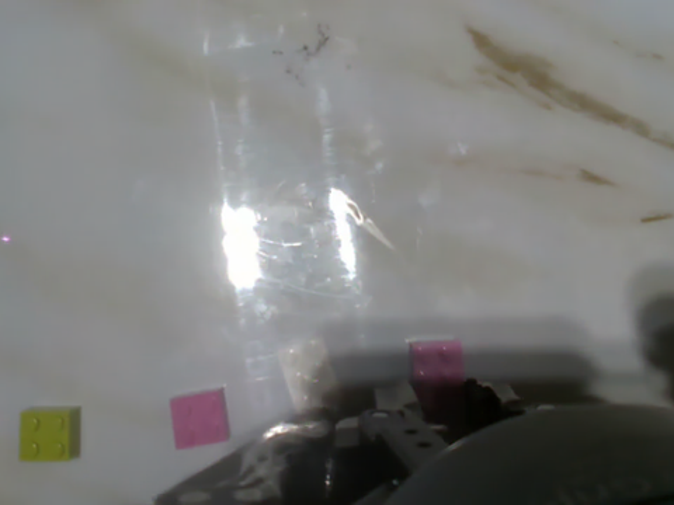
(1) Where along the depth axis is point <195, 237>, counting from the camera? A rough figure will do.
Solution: 9 inches.
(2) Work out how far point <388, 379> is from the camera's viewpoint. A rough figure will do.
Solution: 8 inches.
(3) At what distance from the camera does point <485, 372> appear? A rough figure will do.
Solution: 8 inches.
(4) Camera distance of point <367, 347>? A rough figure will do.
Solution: 8 inches.
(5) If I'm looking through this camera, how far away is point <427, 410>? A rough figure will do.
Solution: 8 inches.
